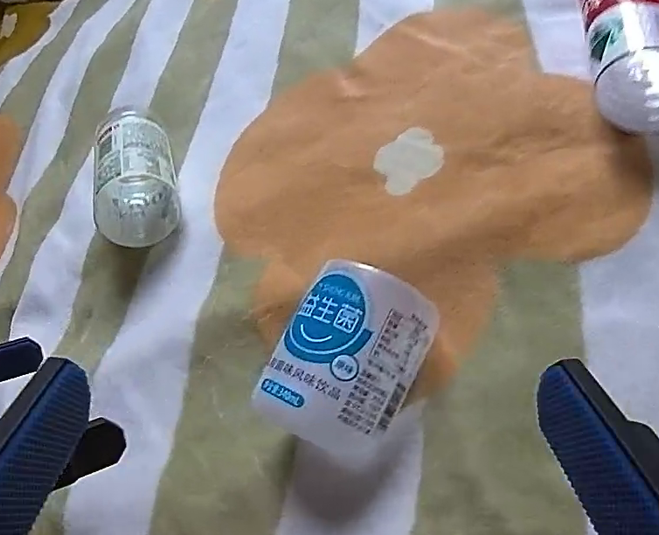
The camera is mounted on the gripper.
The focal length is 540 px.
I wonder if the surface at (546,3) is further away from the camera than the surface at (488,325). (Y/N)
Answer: Y.
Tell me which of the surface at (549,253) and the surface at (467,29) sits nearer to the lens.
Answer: surface at (549,253)
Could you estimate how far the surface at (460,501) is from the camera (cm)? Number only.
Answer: 20.5
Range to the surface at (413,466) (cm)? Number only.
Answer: 22.4
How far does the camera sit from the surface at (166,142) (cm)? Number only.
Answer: 39.2
